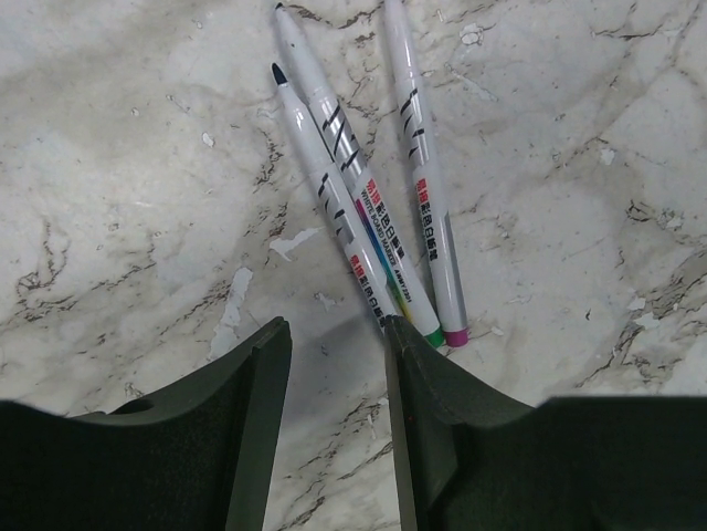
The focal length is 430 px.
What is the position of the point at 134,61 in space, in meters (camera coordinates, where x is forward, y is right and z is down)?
(0.136, -0.071, -0.066)

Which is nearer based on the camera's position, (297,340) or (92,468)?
(92,468)

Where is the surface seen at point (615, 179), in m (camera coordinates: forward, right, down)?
(0.175, 0.105, -0.037)

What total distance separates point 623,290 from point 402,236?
104mm

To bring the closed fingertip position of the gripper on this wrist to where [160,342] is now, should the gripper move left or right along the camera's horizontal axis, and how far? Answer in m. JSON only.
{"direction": "left", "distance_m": 0.064}

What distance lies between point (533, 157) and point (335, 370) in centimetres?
11.3

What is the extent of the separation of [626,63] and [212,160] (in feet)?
0.524

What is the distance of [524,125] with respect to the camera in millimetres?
163

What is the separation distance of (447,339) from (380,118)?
8.6 centimetres

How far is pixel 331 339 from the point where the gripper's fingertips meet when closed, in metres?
0.020

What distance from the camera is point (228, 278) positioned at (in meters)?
0.156

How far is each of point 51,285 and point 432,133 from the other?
0.142m

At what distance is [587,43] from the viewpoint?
160mm

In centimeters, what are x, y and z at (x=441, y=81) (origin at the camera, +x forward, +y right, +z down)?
(15.4, 3.0, -6.8)

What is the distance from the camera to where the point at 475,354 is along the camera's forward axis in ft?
0.593

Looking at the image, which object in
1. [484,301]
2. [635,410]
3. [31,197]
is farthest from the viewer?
[484,301]

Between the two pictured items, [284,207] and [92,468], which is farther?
[284,207]

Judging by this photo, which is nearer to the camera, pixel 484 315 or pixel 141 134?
pixel 141 134

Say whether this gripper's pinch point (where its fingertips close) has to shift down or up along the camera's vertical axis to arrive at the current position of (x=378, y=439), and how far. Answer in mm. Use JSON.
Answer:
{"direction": "down", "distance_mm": 52}

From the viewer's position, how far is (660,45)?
16.5 cm

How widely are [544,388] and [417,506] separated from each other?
132 mm

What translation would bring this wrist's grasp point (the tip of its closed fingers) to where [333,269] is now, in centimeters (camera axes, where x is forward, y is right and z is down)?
(1.3, -0.2, -1.9)

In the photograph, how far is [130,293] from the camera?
0.151 metres

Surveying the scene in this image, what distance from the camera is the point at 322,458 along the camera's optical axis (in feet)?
0.586

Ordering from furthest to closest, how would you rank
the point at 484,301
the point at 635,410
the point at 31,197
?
the point at 484,301
the point at 31,197
the point at 635,410

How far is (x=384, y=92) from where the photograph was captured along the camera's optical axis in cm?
15.1

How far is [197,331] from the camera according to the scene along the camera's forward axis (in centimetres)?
15.8
